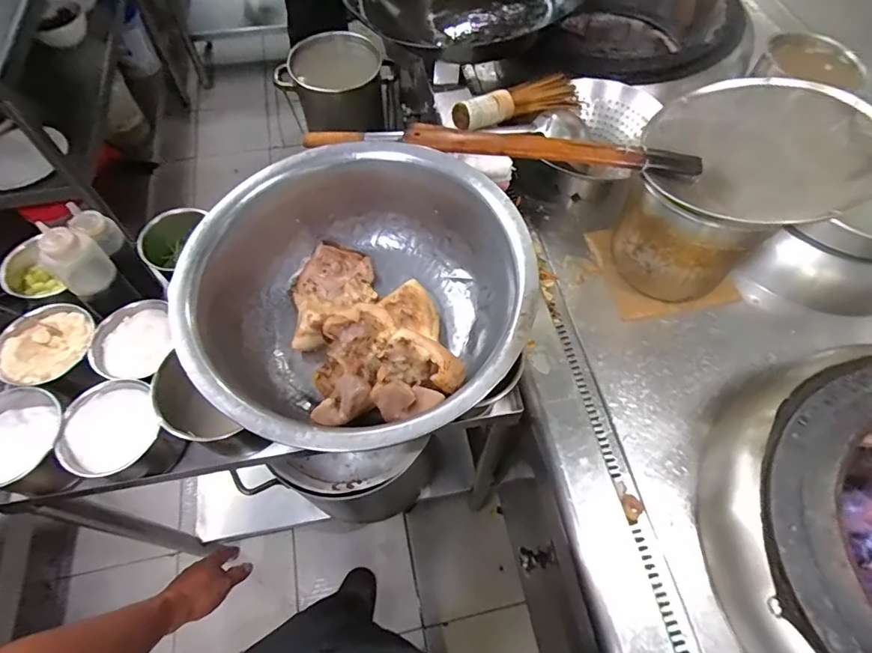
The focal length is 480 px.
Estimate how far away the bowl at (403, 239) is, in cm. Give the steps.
Edge pixels: (167, 294), (540, 294)
Actual span parallel to the image plane ~ 43.9 cm
Apparent span = 540 - 167 = 373 px
Distance = focal length * actual span / apparent span = 480 * 43.9 / 373 = 56.5 cm
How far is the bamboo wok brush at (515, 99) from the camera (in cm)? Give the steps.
Edge pixels: (452, 116), (575, 89)
Actual span parallel to the image plane ~ 22.9 cm
Apparent span = sqrt((575 - 452)**2 + (116 - 89)**2) = 126 px
Distance = focal length * actual span / apparent span = 480 * 22.9 / 126 = 87.2 cm
